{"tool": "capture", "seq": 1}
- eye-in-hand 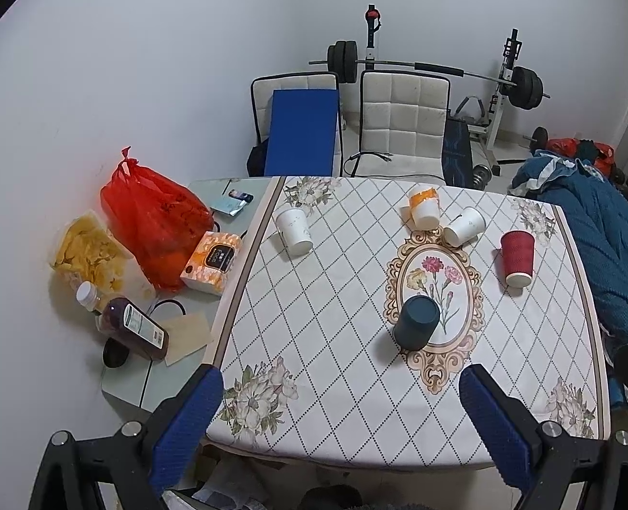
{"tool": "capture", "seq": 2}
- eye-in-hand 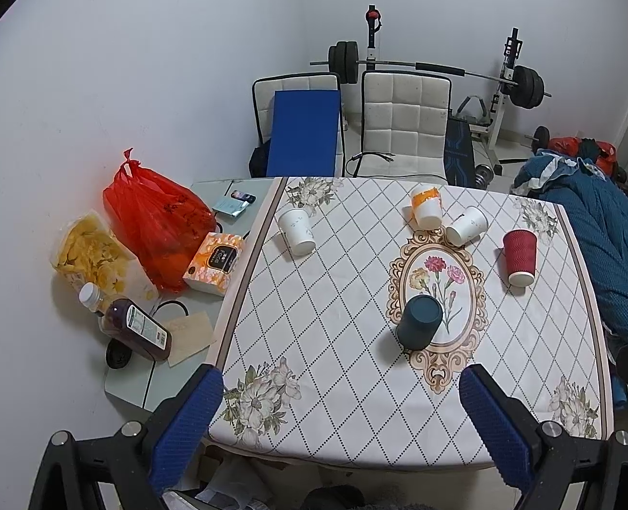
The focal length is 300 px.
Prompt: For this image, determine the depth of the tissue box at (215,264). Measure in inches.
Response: Along the camera's viewing axis, the tissue box at (215,264) is 24.4 inches out.

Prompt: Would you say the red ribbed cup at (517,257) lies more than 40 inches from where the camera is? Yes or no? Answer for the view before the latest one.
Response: no

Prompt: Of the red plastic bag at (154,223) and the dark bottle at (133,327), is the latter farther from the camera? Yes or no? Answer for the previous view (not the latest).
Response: no

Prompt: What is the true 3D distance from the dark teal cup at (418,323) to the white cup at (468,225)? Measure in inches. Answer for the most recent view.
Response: Going straight from the dark teal cup at (418,323) to the white cup at (468,225) covers 11.6 inches.

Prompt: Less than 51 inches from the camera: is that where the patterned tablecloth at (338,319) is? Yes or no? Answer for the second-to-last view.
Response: yes

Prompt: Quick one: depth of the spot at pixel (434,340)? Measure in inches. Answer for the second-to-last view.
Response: The distance between the camera and the spot at pixel (434,340) comes out to 20.0 inches.

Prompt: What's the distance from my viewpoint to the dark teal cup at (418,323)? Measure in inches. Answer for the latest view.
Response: Along the camera's viewing axis, the dark teal cup at (418,323) is 17.1 inches out.

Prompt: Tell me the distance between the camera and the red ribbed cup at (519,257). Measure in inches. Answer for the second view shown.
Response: The picture puts the red ribbed cup at (519,257) at a depth of 20.4 inches.

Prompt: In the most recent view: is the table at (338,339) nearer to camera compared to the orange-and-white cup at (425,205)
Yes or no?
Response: yes

